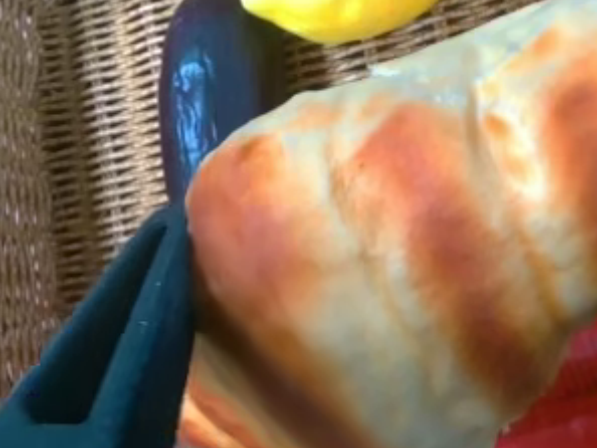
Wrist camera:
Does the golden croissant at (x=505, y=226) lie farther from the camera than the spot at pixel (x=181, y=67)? nope
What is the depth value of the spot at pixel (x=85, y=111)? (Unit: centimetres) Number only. 29.8
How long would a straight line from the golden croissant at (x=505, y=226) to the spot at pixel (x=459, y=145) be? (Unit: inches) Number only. 0.5
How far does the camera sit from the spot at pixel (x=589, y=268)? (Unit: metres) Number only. 0.093
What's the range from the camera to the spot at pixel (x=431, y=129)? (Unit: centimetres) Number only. 9.1
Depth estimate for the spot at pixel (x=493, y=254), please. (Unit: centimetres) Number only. 9.1
